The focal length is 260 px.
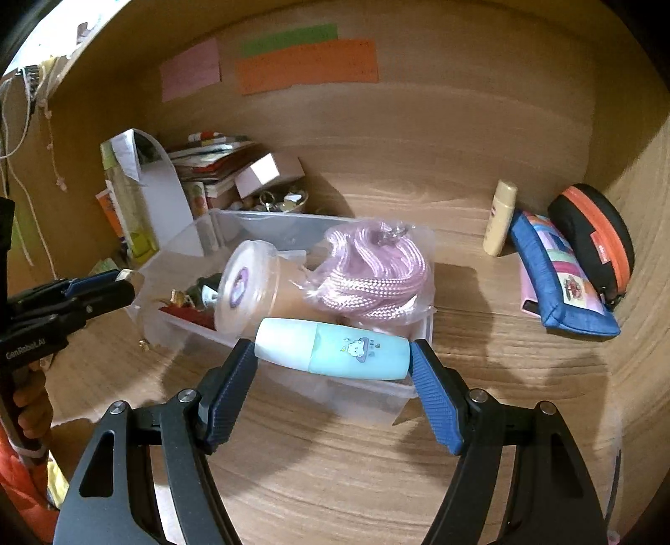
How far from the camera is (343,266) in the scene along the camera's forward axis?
161 mm

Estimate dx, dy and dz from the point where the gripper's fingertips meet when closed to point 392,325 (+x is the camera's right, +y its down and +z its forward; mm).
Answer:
(35, -9, 21)

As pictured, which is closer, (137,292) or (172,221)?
(137,292)

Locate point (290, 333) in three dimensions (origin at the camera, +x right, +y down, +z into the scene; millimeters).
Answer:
(-18, 24, 113)

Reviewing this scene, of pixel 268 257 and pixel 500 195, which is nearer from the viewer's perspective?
pixel 268 257

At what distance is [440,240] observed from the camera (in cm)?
34.0

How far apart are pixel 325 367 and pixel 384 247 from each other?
0.362 ft

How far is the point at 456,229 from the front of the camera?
347 millimetres

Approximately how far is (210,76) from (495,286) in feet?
1.67

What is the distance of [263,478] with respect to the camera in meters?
0.14

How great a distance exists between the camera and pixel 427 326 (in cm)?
14.0

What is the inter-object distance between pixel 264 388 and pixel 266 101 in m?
0.36

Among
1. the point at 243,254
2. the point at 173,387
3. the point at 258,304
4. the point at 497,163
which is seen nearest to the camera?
the point at 258,304

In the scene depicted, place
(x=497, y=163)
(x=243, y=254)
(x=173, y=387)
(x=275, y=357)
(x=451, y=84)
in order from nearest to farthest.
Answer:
(x=275, y=357), (x=243, y=254), (x=173, y=387), (x=451, y=84), (x=497, y=163)

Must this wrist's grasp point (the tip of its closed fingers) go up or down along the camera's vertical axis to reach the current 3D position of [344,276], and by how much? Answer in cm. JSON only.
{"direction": "up", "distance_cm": 3.8}

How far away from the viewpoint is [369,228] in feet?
0.70

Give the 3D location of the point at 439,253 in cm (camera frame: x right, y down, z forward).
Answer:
(14.3, -3.5, 31.8)

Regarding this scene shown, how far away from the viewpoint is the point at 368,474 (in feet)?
0.45

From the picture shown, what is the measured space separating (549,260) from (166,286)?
397mm

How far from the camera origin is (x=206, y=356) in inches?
7.11

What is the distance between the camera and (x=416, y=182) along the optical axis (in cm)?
32.5

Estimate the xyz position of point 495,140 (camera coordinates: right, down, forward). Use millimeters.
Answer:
(211, -179, 248)

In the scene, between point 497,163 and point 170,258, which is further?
point 497,163

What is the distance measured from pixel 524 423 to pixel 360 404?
10.4 cm

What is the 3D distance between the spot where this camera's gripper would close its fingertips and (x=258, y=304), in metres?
0.05

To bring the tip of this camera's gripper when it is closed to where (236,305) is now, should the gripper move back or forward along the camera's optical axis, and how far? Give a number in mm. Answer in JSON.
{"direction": "forward", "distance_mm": 27}

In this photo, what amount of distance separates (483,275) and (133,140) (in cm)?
44.3
